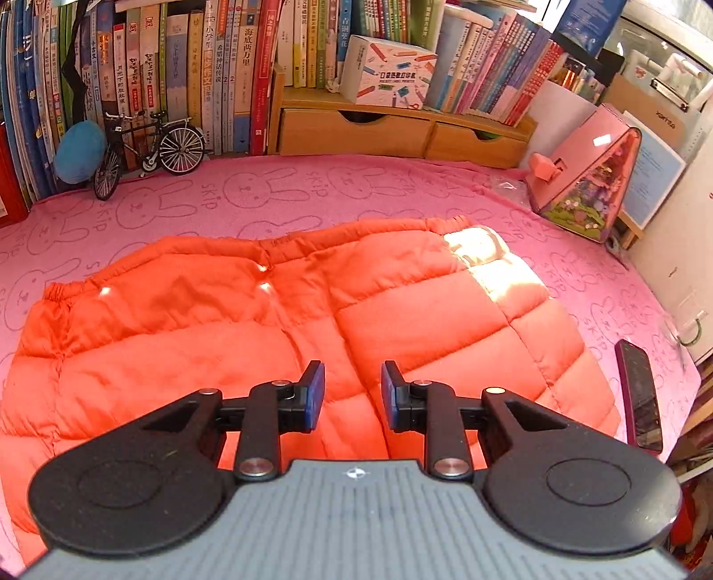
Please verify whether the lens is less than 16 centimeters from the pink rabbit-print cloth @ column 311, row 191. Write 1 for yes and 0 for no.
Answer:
0
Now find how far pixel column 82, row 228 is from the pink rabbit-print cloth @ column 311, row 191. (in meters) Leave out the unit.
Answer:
0.280
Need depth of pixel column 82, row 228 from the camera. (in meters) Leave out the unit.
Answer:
0.273
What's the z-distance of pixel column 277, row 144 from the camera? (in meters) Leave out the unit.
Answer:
0.410
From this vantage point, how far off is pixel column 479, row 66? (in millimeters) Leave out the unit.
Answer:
418
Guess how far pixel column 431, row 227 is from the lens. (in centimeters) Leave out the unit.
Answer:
25.8
